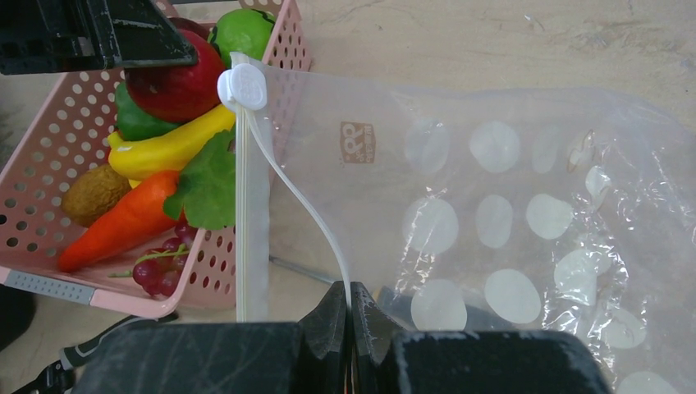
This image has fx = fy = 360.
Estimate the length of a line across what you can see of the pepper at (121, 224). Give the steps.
Actual span ≈ 3.8 cm
Edge pixels: (112, 208), (133, 247)
Span in the image = sqrt((133 - 112)^2 + (247 - 208)^2) = 44 px
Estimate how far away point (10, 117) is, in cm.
45.8
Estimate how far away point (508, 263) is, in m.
0.255
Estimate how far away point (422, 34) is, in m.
0.366
